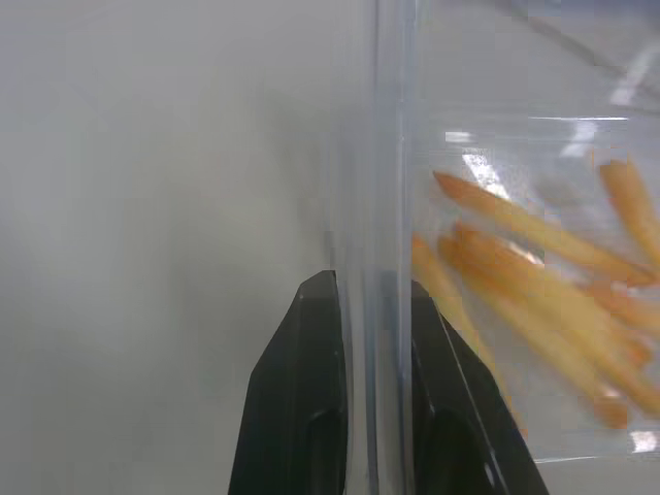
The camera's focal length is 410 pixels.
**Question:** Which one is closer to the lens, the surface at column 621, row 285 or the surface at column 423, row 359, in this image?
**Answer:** the surface at column 423, row 359

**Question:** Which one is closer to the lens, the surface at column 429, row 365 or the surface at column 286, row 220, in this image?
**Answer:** the surface at column 429, row 365

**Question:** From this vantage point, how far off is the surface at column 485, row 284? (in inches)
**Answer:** 5.2 inches

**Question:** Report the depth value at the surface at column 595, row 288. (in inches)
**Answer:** 5.3 inches

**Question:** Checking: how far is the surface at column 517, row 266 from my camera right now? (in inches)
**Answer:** 5.3 inches

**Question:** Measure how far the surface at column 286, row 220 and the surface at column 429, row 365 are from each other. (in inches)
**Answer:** 3.3 inches

